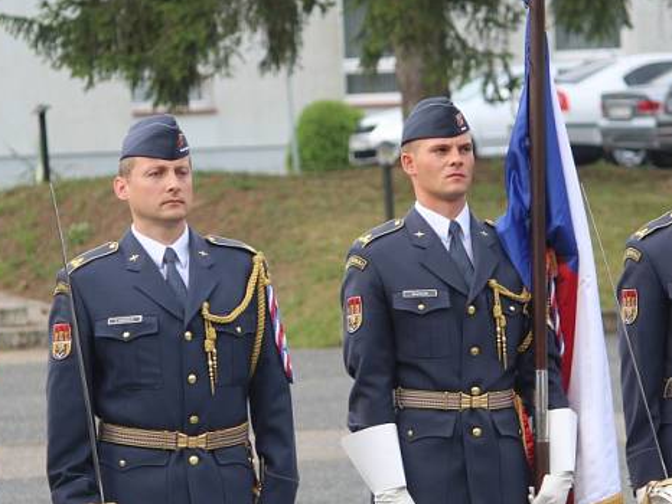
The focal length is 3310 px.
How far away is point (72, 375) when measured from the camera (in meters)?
8.76

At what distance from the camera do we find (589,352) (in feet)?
30.7

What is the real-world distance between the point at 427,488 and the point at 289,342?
53.5 feet

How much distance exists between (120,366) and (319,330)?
17.0 metres

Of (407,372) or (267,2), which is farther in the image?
(267,2)

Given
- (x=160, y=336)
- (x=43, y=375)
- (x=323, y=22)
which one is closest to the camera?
(x=160, y=336)

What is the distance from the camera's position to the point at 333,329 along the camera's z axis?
25.8 m

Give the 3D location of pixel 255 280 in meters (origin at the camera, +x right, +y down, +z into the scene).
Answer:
(-0.22, 0.08, 9.18)

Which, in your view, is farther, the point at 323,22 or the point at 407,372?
the point at 323,22

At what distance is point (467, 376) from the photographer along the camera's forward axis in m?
9.12

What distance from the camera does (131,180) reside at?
8.94m

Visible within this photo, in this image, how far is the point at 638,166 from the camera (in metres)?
38.0

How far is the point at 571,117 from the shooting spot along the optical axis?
42.5m

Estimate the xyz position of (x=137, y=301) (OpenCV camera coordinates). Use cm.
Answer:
(-53, 13, 889)

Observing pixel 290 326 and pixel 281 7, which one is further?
pixel 281 7

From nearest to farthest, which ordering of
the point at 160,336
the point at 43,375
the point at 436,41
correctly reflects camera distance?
the point at 160,336 → the point at 43,375 → the point at 436,41

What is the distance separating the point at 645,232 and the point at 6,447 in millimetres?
9850

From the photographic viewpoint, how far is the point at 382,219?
97.4 feet

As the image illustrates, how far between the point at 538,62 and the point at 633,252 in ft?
3.15

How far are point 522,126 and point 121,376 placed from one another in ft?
4.77

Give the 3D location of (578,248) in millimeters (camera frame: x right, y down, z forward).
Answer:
(690, -10, 9420)

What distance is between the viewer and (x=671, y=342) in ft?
31.3

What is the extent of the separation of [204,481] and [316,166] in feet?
129
